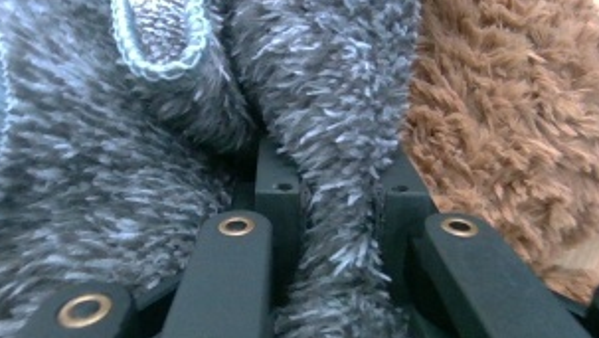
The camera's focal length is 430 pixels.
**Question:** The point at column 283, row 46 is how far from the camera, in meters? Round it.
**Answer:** 0.09 meters

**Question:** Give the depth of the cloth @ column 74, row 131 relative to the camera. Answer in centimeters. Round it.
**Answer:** 9 centimeters

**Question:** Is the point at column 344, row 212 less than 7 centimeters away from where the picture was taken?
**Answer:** no

